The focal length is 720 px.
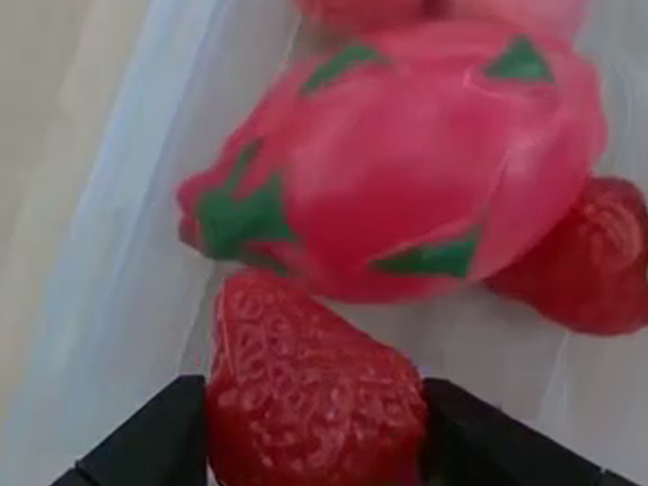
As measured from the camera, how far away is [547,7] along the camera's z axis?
135mm

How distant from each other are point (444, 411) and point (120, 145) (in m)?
0.089

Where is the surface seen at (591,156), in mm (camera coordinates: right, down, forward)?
(43, -14, 123)

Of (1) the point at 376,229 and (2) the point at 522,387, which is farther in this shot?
(2) the point at 522,387

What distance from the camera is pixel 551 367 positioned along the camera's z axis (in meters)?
0.163

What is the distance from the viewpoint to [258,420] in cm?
9.1

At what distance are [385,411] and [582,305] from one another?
0.196ft

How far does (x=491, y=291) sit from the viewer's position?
0.162 m

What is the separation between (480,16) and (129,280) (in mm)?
84

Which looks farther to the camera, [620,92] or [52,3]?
[620,92]

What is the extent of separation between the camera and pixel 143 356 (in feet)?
0.473

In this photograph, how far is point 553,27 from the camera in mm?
138

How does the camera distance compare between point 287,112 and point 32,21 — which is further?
point 32,21

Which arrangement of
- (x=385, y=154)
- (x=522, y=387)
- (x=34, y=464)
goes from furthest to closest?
(x=522, y=387) > (x=34, y=464) > (x=385, y=154)

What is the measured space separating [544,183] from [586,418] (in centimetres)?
7.3

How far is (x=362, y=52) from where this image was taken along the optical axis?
0.375ft

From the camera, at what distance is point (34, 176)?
5.61 inches

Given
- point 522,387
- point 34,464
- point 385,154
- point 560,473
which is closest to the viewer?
point 560,473

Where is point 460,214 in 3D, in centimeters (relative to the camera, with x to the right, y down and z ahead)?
(2.0, -0.4, 10.8)

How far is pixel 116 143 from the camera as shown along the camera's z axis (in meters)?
0.147

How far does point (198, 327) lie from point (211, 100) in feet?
0.156

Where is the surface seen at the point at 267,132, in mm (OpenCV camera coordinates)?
(-9, -17, 112)

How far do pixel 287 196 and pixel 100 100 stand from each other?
0.060 meters
